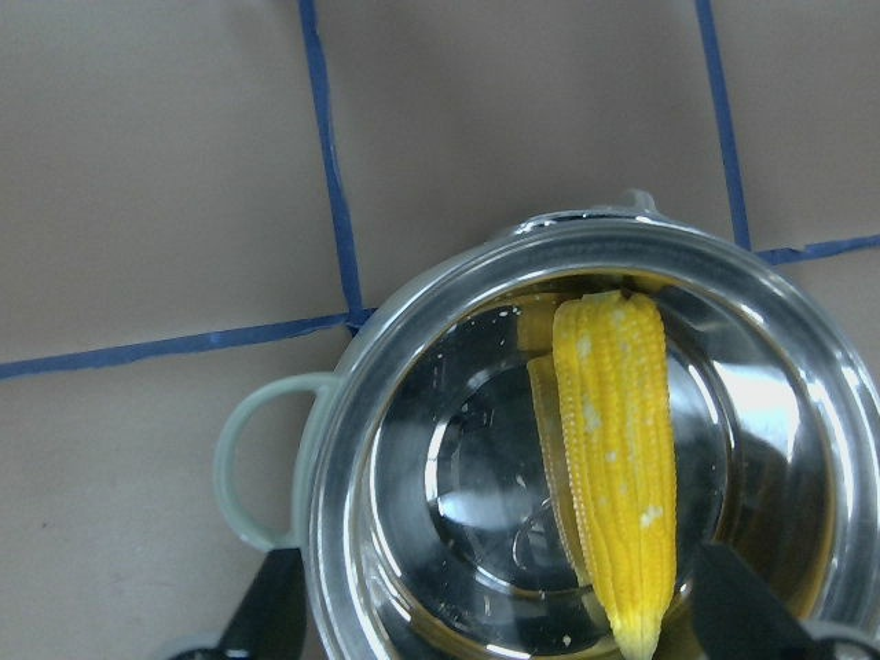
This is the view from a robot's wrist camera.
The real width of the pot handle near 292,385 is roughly 1.5 inches.
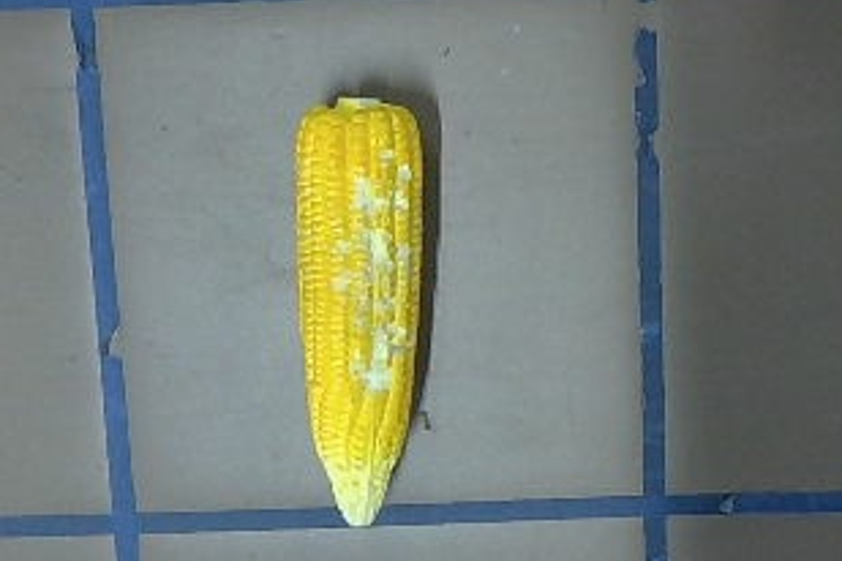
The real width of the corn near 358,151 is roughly 1.9 inches.
